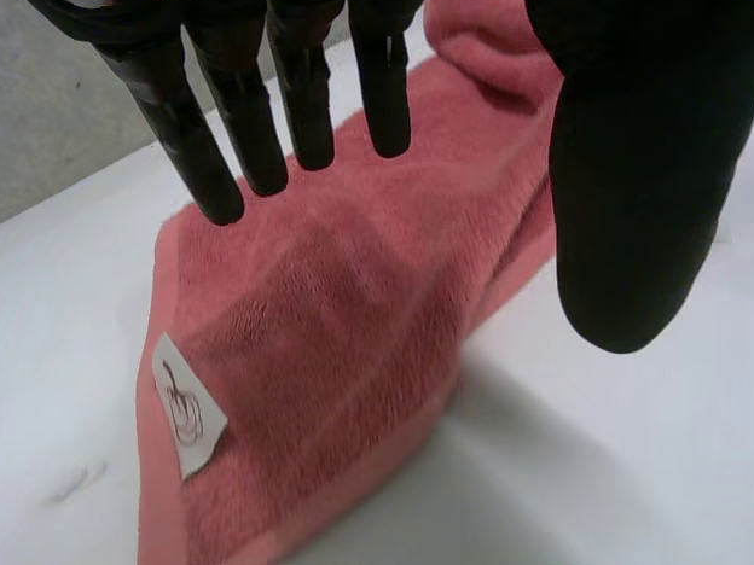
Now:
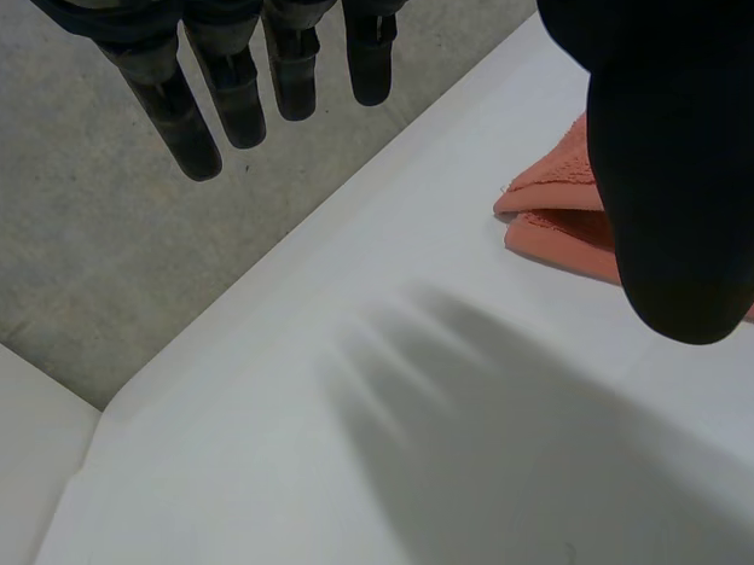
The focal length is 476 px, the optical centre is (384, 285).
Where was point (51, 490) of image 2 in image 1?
out of view
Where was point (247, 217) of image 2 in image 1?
[71, 136]
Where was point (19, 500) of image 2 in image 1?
out of view
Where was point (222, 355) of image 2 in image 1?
[8, 266]
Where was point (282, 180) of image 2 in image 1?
[116, 107]
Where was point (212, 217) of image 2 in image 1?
[29, 127]
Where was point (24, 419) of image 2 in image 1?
out of view
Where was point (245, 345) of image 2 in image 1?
[32, 260]
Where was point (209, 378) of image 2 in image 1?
out of view
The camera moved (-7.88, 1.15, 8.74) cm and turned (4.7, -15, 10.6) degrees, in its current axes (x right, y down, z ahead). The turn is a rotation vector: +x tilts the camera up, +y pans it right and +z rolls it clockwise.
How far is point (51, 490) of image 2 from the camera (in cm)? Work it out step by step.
Match in image 1: out of view, so can't triangulate
Depth by eye ≈ 43.1 cm
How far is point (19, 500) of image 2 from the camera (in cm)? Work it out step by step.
Match in image 1: out of view, so can't triangulate
Depth by eye ≈ 39.7 cm
